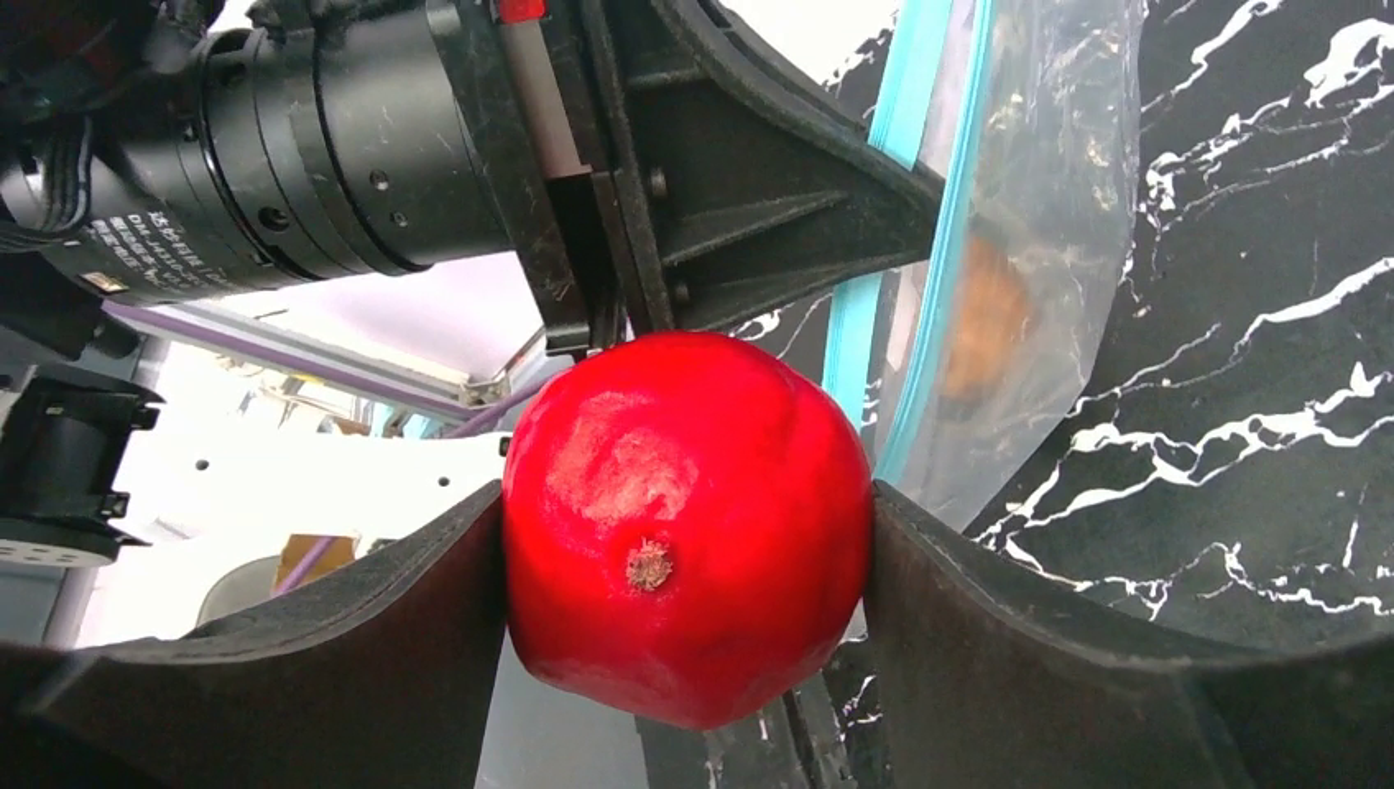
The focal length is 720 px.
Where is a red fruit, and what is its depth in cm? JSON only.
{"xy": [689, 475], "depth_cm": 10.9}
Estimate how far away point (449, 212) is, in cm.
14.7
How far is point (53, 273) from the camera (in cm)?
16.2
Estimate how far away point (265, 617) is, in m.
0.078
